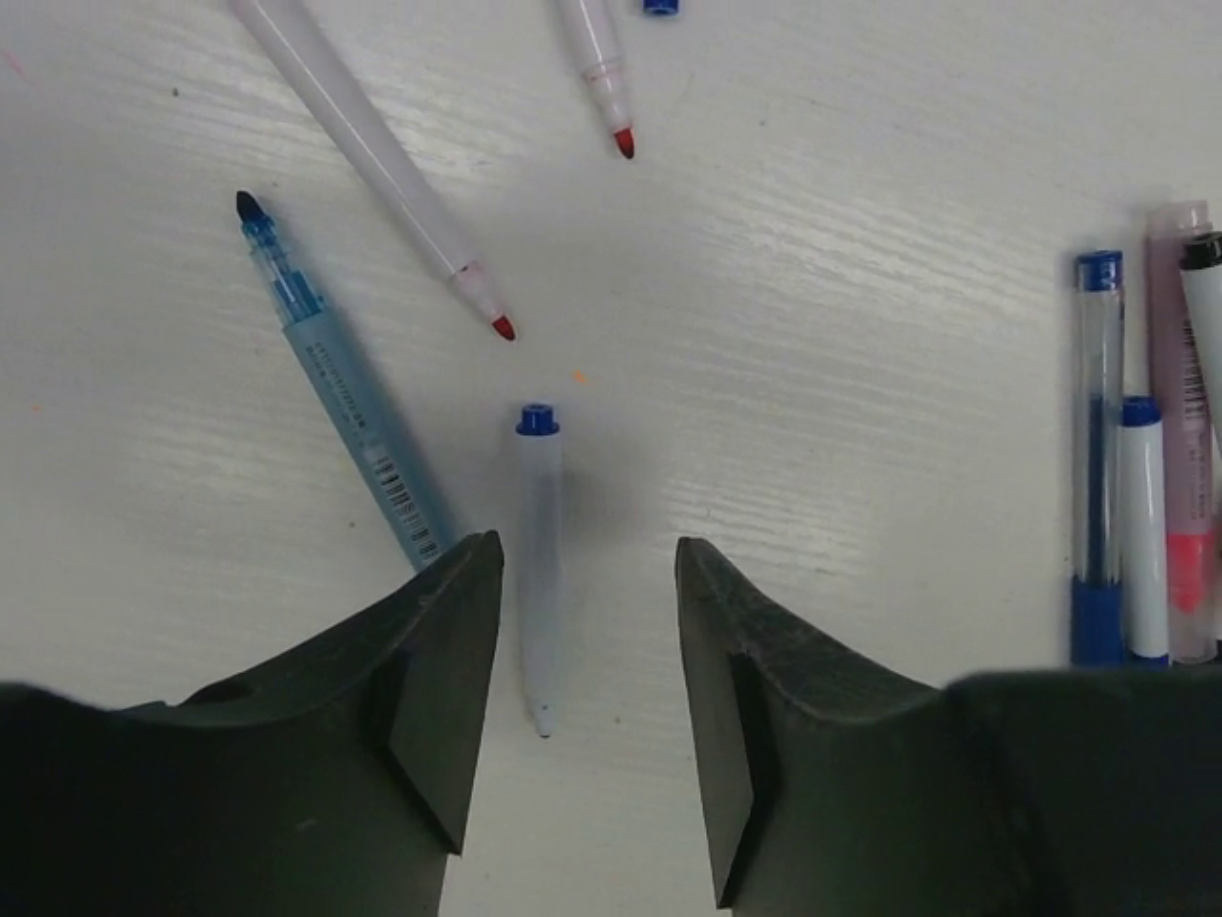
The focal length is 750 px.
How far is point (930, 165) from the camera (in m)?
0.16
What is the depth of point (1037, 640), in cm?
20.1
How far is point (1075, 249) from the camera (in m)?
0.17
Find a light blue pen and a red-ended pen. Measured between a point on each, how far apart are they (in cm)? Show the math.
Light blue pen: at (384, 453), depth ≈ 15.6 cm
Red-ended pen: at (608, 81), depth ≈ 14.4 cm
Offset in the image plane ≈ 8.6 cm
Depth offset = 15.6 - 14.4 = 1.2 cm
Total distance = √(offset in the image plane² + depth offset²) = √(8.6² + 1.2²) = 8.7 cm
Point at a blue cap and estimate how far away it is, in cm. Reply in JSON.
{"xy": [1100, 268], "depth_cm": 16.5}
